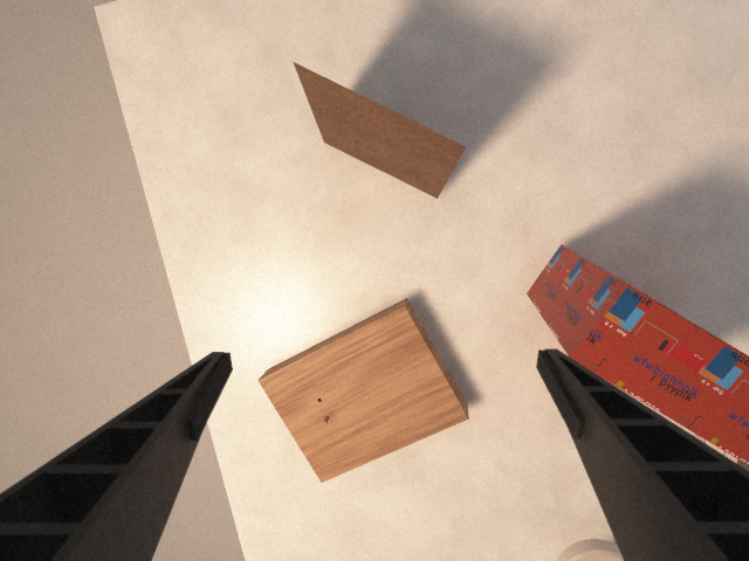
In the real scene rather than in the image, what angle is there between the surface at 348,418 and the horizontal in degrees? 0 degrees
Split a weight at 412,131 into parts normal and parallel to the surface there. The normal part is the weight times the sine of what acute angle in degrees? 16 degrees
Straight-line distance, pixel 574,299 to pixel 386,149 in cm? 19.9 cm
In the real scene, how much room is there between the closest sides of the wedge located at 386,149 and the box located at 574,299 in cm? 13.1 cm
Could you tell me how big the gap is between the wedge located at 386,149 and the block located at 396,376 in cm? 11.1 cm
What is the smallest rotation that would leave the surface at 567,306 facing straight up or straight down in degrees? 90 degrees
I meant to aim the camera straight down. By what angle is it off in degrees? 15 degrees
